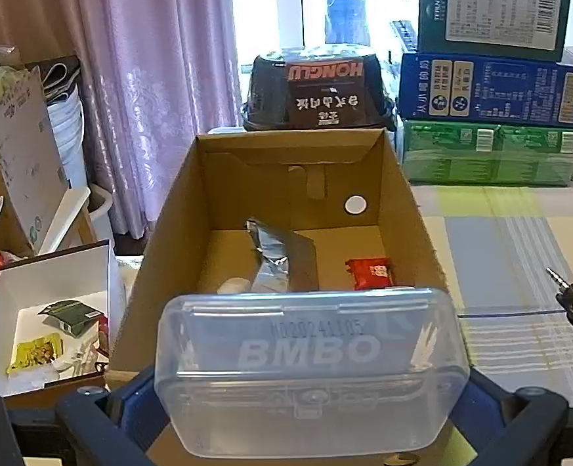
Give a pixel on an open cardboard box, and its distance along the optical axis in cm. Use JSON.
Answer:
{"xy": [171, 223], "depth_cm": 42.6}

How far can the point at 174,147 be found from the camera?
1.770m

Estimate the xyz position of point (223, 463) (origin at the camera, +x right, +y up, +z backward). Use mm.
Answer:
(-45, -157, -306)

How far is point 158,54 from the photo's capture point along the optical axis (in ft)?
5.186

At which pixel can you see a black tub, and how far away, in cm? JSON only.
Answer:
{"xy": [319, 88], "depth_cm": 60.2}

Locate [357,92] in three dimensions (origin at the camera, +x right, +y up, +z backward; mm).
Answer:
(90, 182, -613)

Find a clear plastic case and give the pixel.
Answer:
(312, 371)

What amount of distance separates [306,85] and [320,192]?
0.479 feet

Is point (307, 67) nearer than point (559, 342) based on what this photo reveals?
No

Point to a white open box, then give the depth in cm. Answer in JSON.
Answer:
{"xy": [43, 328], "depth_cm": 83.4}

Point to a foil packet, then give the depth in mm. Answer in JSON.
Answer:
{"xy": [273, 256], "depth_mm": 456}

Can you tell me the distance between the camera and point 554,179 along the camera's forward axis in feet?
2.090

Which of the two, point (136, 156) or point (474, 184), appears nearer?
point (474, 184)

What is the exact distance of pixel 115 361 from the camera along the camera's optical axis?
271mm

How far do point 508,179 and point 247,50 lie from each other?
1366mm

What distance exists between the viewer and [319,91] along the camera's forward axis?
60.5cm

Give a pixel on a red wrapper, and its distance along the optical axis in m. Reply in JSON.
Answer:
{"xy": [373, 274], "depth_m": 0.489}

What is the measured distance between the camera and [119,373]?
0.849ft

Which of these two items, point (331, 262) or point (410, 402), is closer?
point (410, 402)

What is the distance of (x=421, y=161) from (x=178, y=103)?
4.054 feet

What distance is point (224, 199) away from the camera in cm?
56.9

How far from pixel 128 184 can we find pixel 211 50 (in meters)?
0.584

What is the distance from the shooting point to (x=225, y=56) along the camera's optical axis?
156.2 cm
